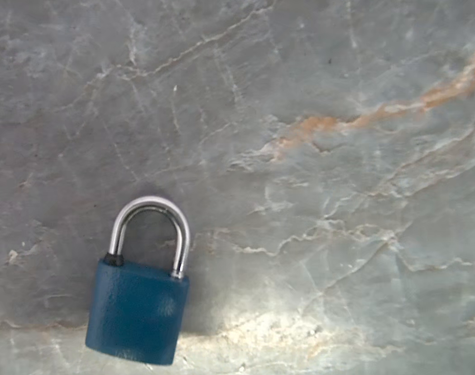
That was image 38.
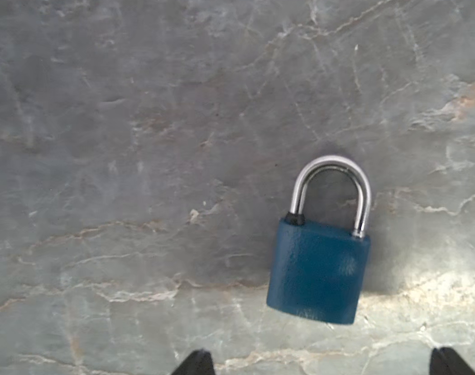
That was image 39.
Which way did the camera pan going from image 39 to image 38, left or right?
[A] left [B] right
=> B
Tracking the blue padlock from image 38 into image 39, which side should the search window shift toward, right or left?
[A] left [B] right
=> B
